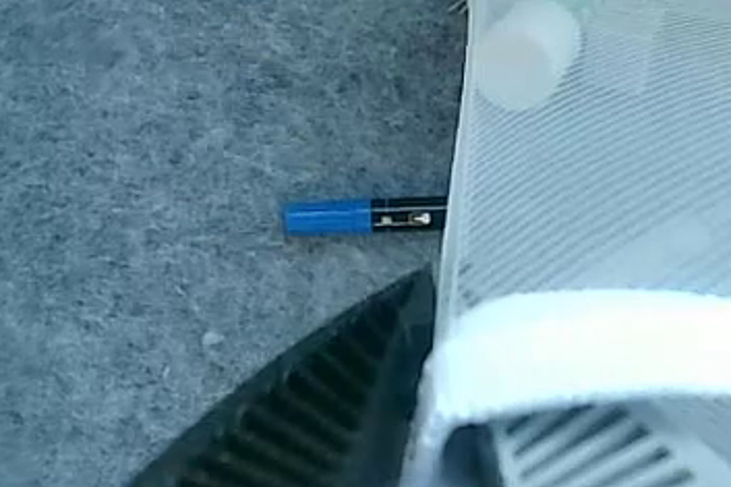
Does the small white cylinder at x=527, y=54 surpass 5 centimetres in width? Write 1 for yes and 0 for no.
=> 0
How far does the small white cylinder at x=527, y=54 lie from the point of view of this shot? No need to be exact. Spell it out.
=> Twenty-six centimetres
